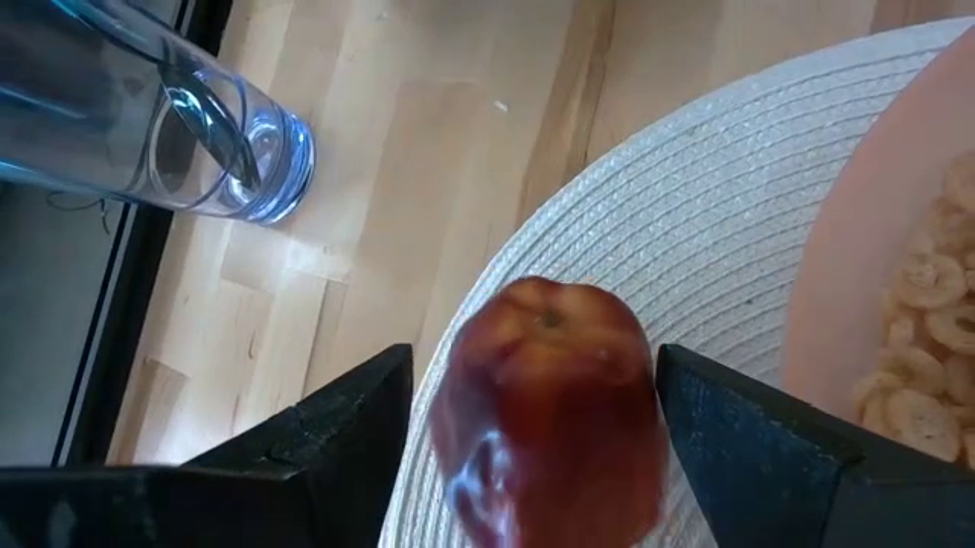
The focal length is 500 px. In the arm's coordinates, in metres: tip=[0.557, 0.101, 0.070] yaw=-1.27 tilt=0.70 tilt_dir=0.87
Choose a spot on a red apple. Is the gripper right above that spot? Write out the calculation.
Red apple: at (552, 410)
Where the gripper would land: (537, 364)
Offset right in the image ≈ 0.005 m
Offset up in the image ≈ -0.010 m
Image right, in the arm's axes = (cos(yaw), sin(yaw)) = (cos(-1.27), sin(-1.27)) = (0.296, -0.955)
Image up, in the arm's axes = (-sin(yaw), cos(yaw)) = (0.955, 0.296)
Move = offset right × image right + offset up × image up = 0.005 × (0.296, -0.955) + (-0.010) × (0.955, 0.296) = (-0.008, -0.008) m
Target = tip + move = (0.557, 0.101) + (-0.008, -0.008) = (0.549, 0.093) m
Length of the move = √((-0.008)² + (-0.008)²) = 0.011 m
Lined up (within 0.02 m)? 0.011 < 0.02, so yes
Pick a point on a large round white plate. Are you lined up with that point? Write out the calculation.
Large round white plate: at (716, 183)
Where the gripper would land: (537, 364)
Offset right in the image ≈ 0.042 m
Offset up in the image ≈ 0.060 m
Image right, in the arm's axes = (cos(yaw), sin(yaw)) = (cos(-1.27), sin(-1.27)) = (0.296, -0.955)
Image up, in the arm's axes = (-sin(yaw), cos(yaw)) = (0.955, 0.296)
Move = offset right × image right + offset up × image up = 0.042 × (0.296, -0.955) + 0.060 × (0.955, 0.296) = (0.070, -0.022) m
Target = tip + move = (0.557, 0.101) + (0.070, -0.022) = (0.627, 0.079) m
Length of the move = √(0.070² + (-0.022)²) = 0.073 m
Lined up (within 0.02 m)? 0.073 ≥ 0.02, so no
